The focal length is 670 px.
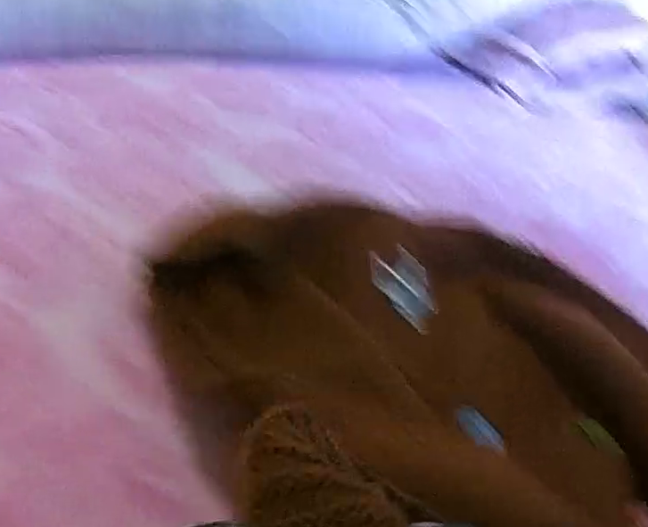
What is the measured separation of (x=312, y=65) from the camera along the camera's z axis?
35.72 inches

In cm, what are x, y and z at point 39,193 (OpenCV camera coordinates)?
(-20.6, -5.5, 45.6)

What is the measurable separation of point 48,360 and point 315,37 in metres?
0.675

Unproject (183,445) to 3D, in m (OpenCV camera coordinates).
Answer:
(-0.064, 0.081, 0.290)

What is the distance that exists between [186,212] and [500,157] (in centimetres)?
48.3

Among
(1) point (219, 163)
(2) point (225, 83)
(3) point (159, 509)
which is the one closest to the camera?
(3) point (159, 509)

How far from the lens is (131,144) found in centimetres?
56.1

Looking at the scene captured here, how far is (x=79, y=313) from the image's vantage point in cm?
35.6

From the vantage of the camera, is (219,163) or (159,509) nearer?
(159,509)

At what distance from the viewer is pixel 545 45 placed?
42.03 inches

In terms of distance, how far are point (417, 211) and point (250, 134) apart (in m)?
0.183

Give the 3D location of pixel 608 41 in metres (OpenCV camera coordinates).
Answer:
(0.543, -0.443, 1.166)

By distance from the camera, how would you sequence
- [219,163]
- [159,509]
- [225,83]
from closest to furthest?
1. [159,509]
2. [219,163]
3. [225,83]

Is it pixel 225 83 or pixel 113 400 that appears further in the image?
pixel 225 83

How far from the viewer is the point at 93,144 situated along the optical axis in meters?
0.541

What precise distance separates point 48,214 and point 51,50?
1.043 feet

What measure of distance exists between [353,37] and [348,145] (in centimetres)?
29.3

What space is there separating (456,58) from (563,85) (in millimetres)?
228

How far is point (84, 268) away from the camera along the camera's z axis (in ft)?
1.288

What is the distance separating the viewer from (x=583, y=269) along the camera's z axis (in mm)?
599

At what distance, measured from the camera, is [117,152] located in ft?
1.771

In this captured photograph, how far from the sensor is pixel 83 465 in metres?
0.265
